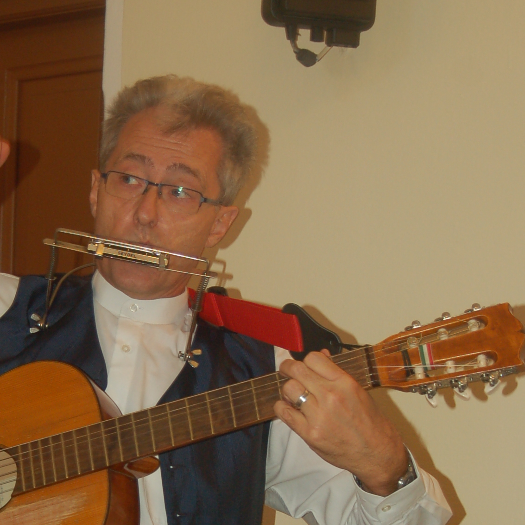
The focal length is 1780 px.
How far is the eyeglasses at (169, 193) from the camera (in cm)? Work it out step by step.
Endpoints: (107, 170), (216, 205)
True size: about 15.0 cm
Size in the image = sqrt((216 - 107)^2 + (205 - 170)^2) = 114 px
Depth = focal length * true size / size in the image = 1780 * 15.0 / 114 = 234.2 cm
